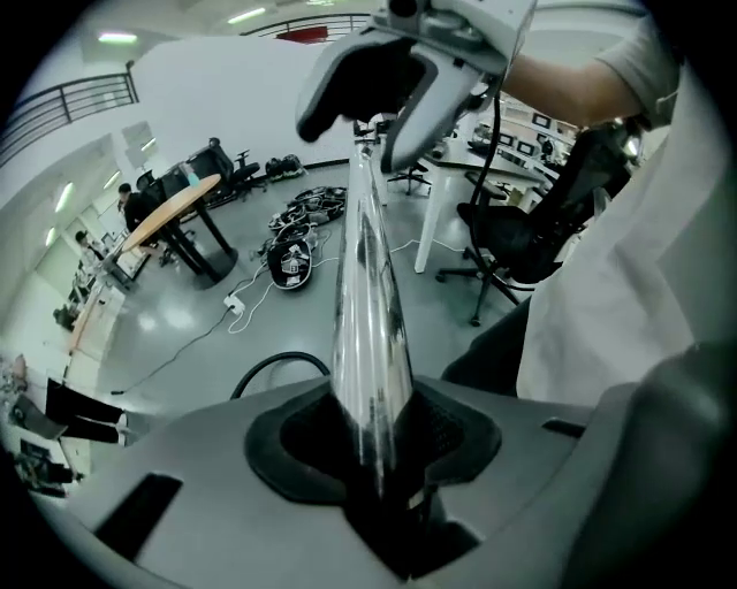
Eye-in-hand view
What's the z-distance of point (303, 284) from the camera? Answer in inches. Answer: ~49.2in.
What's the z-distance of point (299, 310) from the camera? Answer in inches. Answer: ~44.1in.
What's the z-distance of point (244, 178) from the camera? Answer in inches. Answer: ~91.5in.
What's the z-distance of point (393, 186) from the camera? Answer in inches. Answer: ~89.1in.
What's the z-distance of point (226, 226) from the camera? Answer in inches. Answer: ~76.4in.
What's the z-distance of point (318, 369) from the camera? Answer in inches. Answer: ~35.0in.
